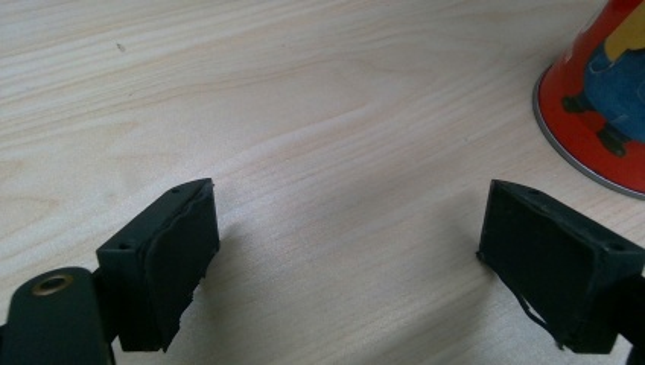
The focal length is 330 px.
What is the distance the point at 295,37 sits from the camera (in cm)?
14.8

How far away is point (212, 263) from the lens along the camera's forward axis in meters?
0.100

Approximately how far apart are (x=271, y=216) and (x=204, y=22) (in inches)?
4.10

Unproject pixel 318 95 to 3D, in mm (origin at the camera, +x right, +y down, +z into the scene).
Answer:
(-2, -35, 131)

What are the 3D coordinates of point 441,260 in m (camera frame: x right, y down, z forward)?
(0.036, 0.024, 0.100)

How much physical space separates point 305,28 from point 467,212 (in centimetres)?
10.7

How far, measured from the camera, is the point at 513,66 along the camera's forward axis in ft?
0.455

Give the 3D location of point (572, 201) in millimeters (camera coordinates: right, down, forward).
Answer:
(83, 6, 109)

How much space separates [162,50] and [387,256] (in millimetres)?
128

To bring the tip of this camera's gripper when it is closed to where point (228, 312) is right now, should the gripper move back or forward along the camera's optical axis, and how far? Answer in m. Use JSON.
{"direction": "back", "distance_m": 0.020}

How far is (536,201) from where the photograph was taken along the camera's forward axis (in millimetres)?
73

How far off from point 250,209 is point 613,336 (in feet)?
0.306

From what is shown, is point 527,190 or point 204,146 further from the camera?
point 204,146

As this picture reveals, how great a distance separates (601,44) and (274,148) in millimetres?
107

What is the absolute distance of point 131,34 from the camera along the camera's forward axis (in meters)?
0.149

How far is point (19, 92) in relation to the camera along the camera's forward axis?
0.133m

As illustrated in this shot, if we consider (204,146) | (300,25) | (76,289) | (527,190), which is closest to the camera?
(76,289)

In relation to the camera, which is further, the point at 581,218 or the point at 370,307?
the point at 370,307

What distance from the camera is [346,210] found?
0.355ft

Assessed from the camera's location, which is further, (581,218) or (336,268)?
(336,268)

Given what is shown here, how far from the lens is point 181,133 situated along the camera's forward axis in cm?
12.3

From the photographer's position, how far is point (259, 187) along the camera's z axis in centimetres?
11.2

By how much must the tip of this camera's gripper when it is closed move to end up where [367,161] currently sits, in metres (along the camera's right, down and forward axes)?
(0.006, -0.015, 0.003)

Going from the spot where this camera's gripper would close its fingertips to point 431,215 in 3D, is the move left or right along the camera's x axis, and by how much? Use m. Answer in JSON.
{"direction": "right", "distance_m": 0.026}

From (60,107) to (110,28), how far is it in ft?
0.155

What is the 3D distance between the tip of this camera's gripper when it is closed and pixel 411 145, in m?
0.032

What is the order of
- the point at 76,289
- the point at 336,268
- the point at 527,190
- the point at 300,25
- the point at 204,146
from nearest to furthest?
the point at 76,289
the point at 527,190
the point at 336,268
the point at 204,146
the point at 300,25
